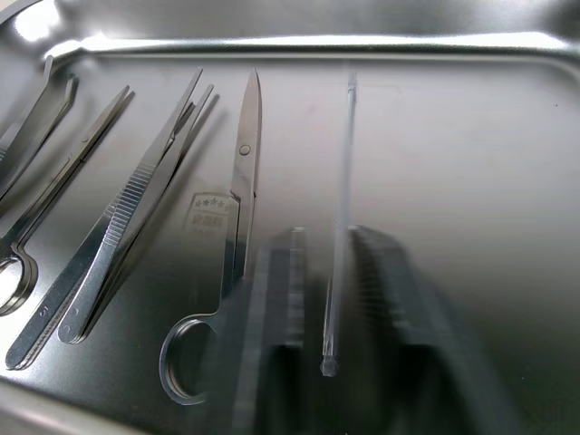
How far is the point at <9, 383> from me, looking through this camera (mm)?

103mm

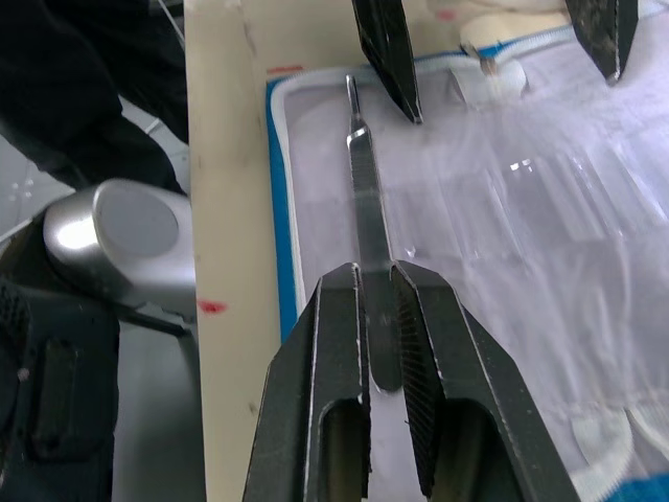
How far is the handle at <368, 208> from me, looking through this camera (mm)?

129mm

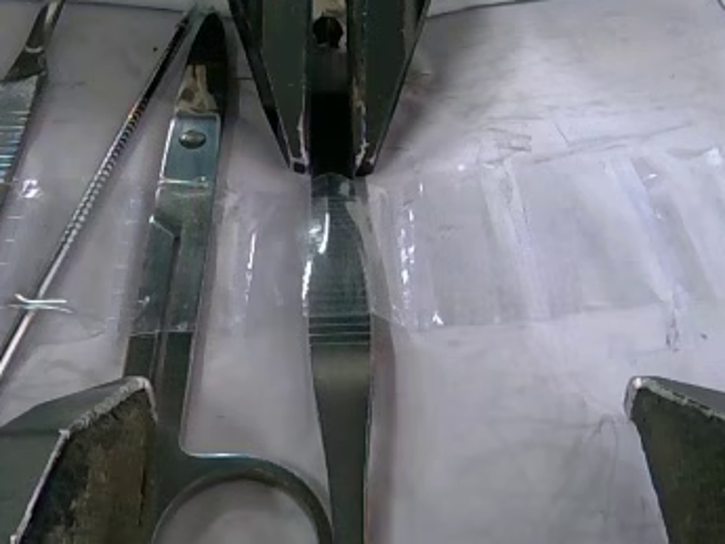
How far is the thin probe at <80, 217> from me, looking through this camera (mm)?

122mm

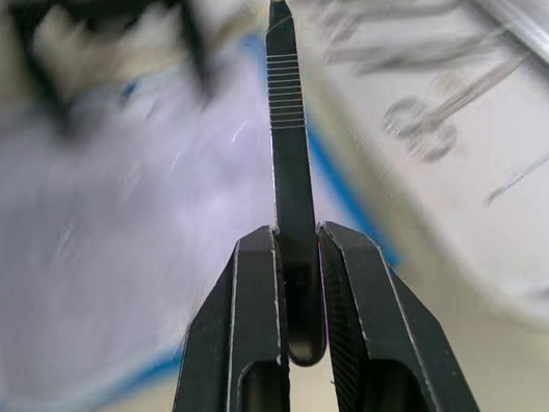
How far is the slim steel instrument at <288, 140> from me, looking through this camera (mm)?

101mm

